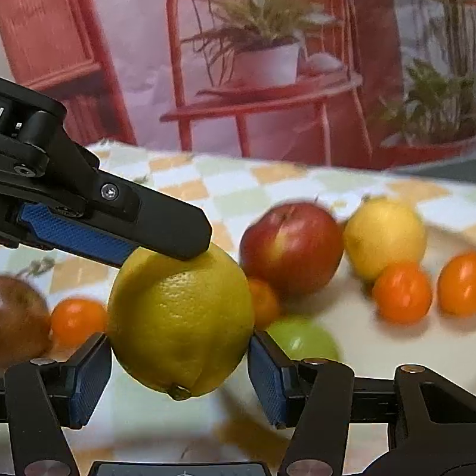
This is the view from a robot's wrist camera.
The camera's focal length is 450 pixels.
Query: If I tell a helper to swap the green fruit @ (304, 340) with the yellow lemon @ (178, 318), in which direction would they carry the yellow lemon across the image, left or right?
Result: right
Query: From the camera's view, which side of the green fruit @ (304, 340) faces away from the yellow lemon, right or left, so a sideways reach there won't hit the yellow lemon?
Result: right
